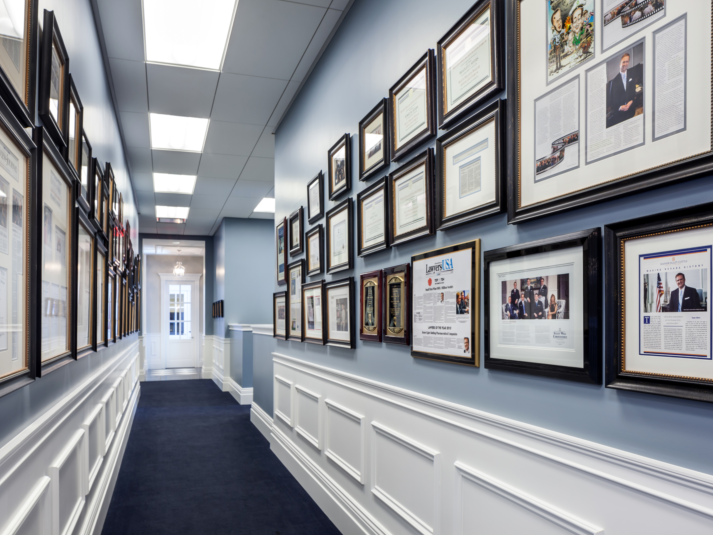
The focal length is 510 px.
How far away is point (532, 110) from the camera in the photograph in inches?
56.1

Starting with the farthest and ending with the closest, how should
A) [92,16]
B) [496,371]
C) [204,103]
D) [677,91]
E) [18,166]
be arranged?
[204,103] → [92,16] → [496,371] → [18,166] → [677,91]

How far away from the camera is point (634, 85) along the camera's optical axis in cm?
113

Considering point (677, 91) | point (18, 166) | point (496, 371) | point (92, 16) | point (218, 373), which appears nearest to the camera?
point (677, 91)

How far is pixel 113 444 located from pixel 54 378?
210 centimetres

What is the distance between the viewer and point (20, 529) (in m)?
1.31

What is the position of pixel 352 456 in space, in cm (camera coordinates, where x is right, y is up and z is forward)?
(-2, -100, 270)

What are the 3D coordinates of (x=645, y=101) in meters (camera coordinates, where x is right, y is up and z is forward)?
(0.62, 0.36, 1.10)

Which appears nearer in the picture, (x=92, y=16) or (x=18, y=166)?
(x=18, y=166)

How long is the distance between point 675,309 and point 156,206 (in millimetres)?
7494

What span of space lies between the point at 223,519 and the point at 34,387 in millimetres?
1875

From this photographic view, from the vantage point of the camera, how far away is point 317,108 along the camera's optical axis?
340 centimetres

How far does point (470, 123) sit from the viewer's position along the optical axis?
1.69 meters

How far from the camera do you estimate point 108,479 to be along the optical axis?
315cm

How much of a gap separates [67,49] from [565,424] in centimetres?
224

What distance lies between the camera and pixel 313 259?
3.42 metres

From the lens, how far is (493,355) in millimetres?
1570

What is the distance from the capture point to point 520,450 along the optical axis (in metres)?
1.46

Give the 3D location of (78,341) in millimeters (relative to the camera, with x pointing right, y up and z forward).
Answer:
(-1188, -315, 2169)

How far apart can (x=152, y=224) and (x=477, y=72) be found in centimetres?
827

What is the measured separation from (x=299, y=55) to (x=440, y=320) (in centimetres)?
227

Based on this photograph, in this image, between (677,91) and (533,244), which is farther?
(533,244)

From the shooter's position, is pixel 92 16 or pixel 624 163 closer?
pixel 624 163
